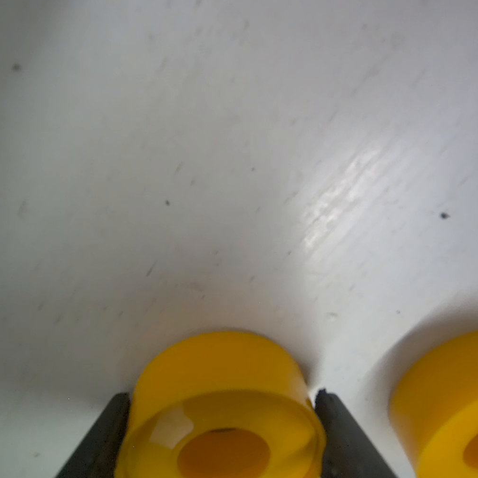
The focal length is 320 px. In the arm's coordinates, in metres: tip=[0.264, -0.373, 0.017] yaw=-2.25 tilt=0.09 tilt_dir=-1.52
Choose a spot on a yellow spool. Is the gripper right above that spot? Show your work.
Yellow spool: at (459, 400)
Spot straight below the gripper: (238, 409)
Gap right in the picture ≈ 0.059 m
Gap up in the picture ≈ 0.011 m
Picture right, in the arm's axes = (cos(yaw), sin(yaw)) = (cos(-2.25), sin(-2.25)) = (-0.628, -0.778)
Picture up, in the arm's axes = (-sin(yaw), cos(yaw)) = (0.778, -0.628)
Move = gap right · picture right + gap up · picture up = 0.059 · (-0.628, -0.778) + 0.011 · (0.778, -0.628) = (-0.028, -0.053) m
Target = tip + move = (0.264, -0.373) + (-0.028, -0.053) = (0.236, -0.426) m
Length of the move = √((-0.028)² + (-0.053)²) = 0.060 m
Lined up (within 0.02 m)? 0.060 ≥ 0.02, so no
